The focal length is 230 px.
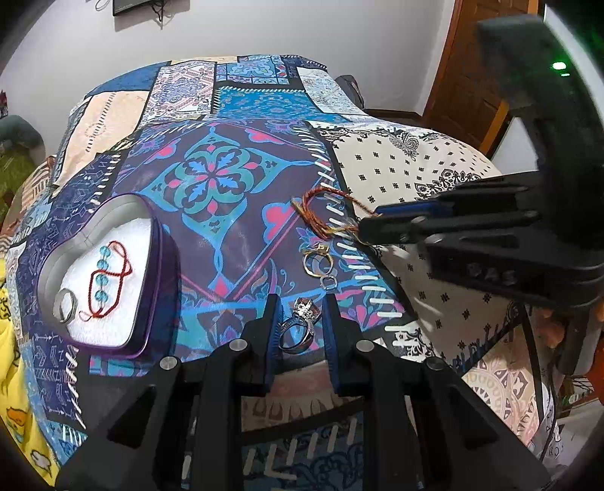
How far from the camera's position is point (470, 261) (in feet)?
0.225

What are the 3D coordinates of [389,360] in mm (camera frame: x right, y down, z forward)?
(29, 40, 68)

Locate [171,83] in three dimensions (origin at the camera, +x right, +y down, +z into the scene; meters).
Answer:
(-0.334, -0.405, 0.413)

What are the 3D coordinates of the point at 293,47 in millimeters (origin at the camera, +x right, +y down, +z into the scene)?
(-58, -1162, 1008)

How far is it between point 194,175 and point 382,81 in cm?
185.9

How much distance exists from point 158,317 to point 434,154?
0.291 meters

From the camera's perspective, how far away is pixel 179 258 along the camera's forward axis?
5.09 inches

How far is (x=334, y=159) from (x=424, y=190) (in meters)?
0.097

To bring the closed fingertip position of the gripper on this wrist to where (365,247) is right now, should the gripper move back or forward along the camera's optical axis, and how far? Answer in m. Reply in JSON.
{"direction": "forward", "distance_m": 0.032}

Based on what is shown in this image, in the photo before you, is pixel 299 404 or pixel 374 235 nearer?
pixel 299 404

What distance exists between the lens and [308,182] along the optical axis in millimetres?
175

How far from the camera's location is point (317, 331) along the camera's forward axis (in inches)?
4.70

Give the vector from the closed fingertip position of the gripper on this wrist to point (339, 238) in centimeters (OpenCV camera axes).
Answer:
(2.6, -3.8, 3.3)

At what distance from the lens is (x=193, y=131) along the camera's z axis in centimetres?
19.2

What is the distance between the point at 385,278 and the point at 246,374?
0.107m

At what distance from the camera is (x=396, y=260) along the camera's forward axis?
15.6 centimetres

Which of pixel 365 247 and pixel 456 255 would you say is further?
pixel 365 247

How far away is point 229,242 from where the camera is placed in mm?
141

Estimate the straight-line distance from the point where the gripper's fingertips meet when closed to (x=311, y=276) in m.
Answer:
0.019

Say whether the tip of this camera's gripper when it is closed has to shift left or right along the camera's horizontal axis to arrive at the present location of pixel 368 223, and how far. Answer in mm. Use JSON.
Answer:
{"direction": "right", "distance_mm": 41}

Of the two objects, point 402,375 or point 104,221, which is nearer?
point 402,375

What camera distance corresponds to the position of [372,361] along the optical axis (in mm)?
68

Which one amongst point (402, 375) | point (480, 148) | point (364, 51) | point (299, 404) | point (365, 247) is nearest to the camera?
point (402, 375)

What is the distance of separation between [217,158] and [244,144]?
1.08 inches

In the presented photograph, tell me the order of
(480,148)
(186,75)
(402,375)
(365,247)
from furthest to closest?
(480,148)
(186,75)
(365,247)
(402,375)

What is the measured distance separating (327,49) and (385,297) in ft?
5.161

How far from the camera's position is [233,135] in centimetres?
18.9
